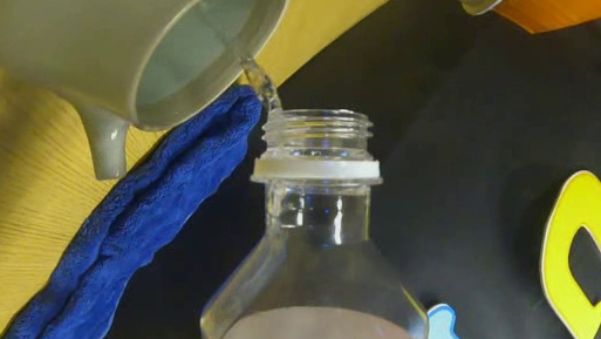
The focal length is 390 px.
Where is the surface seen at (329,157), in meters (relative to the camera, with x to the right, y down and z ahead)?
(0.007, -0.003, 0.088)

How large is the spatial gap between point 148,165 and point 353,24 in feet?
1.395

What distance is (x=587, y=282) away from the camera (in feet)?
1.610

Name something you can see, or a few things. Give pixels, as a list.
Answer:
- blue cloth (129,238)
- teapot (118,4)

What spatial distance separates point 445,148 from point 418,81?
12.5cm

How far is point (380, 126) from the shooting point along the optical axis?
489mm

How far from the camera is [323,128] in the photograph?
0.292ft

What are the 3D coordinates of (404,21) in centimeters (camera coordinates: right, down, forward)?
(16.4, -28.0, 55.2)

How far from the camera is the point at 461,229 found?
45.9 cm

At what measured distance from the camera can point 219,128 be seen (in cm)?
31.1

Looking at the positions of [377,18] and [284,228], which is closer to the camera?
[284,228]

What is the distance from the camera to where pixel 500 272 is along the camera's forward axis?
17.81 inches

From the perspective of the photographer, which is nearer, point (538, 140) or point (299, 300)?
point (299, 300)

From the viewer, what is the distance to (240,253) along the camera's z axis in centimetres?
41.0

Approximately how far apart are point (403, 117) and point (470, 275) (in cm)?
25.8

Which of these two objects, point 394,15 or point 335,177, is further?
point 394,15

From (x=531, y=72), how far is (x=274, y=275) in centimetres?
65.6

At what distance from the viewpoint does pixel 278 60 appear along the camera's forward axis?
429 millimetres
